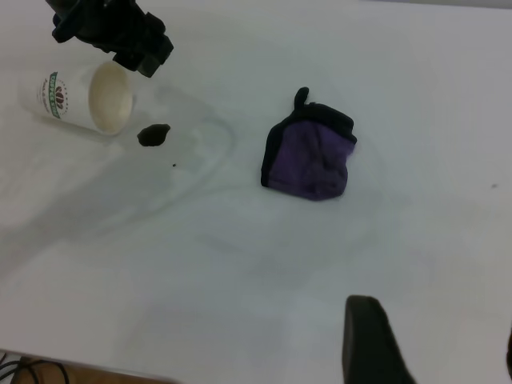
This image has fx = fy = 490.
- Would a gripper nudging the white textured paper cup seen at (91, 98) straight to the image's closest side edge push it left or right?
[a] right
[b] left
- [b] left
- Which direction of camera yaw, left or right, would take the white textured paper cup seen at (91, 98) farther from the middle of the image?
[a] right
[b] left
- [a] right
